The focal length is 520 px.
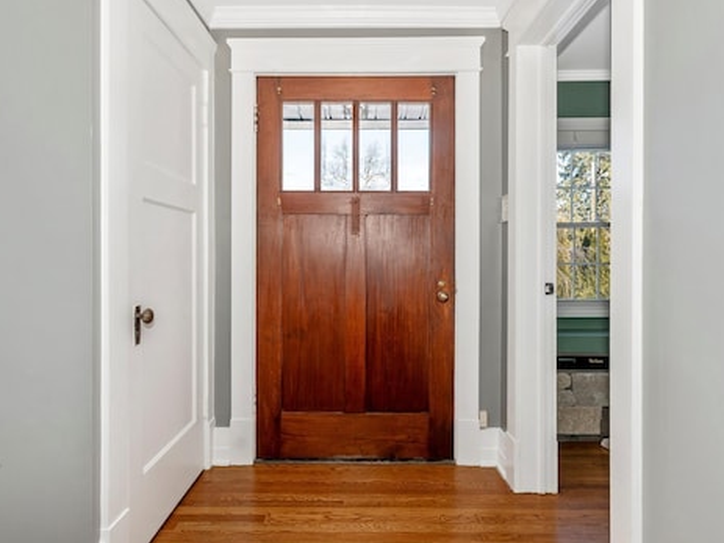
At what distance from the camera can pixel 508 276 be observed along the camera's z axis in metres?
2.56

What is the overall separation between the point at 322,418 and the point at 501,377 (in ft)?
3.15

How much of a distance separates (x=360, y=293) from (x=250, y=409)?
2.75ft

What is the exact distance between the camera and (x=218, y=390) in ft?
9.00

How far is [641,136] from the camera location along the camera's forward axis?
136cm

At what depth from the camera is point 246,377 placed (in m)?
2.74

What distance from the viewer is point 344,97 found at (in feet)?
9.04

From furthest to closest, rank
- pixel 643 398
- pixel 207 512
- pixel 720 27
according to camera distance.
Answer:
pixel 207 512
pixel 643 398
pixel 720 27

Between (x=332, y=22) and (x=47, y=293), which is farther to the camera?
(x=332, y=22)

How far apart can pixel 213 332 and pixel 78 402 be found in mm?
1152

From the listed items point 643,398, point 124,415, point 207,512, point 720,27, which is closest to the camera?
point 720,27

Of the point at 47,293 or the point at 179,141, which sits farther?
the point at 179,141

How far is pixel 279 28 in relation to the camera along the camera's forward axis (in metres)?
2.69

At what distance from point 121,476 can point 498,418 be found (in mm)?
1810

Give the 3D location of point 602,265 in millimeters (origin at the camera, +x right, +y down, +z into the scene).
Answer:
(1666, -43, 3617)

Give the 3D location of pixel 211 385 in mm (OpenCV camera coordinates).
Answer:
(-783, 595, 2703)

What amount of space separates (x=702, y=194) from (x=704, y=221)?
6 cm

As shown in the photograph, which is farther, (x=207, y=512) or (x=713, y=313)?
(x=207, y=512)

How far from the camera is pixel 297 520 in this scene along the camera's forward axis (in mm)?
2151

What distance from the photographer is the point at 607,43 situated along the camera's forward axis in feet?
10.1

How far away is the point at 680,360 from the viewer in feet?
3.99

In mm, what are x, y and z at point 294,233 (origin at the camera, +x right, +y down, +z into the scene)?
(-359, -199, 2758)

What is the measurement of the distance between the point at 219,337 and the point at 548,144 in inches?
74.9
